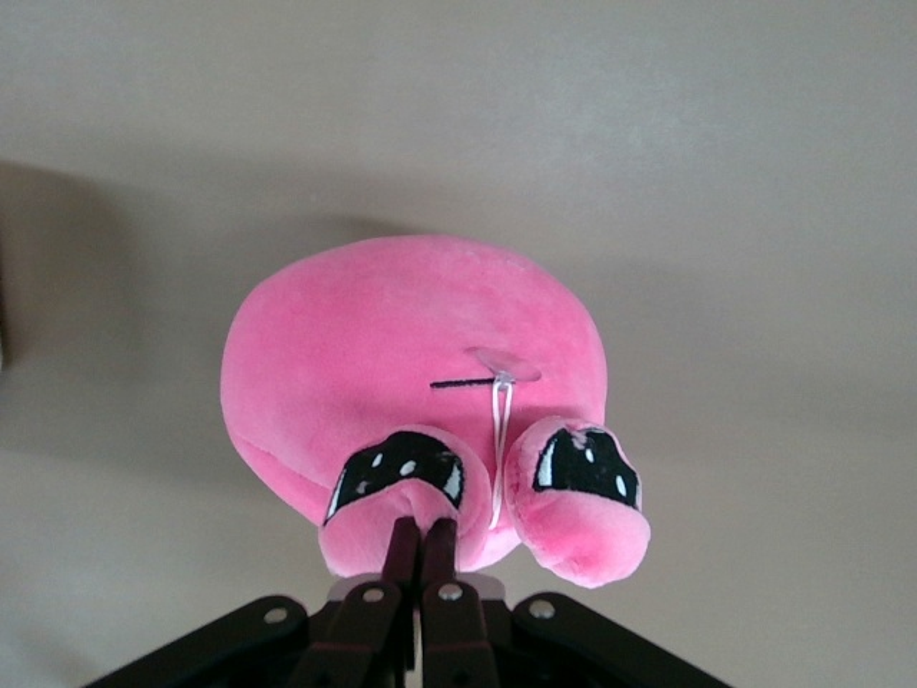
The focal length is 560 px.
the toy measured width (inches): 6.2
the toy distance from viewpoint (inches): 8.5
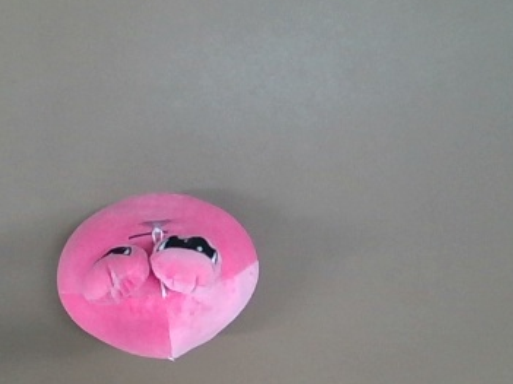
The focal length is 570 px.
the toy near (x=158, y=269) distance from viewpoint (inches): 17.4
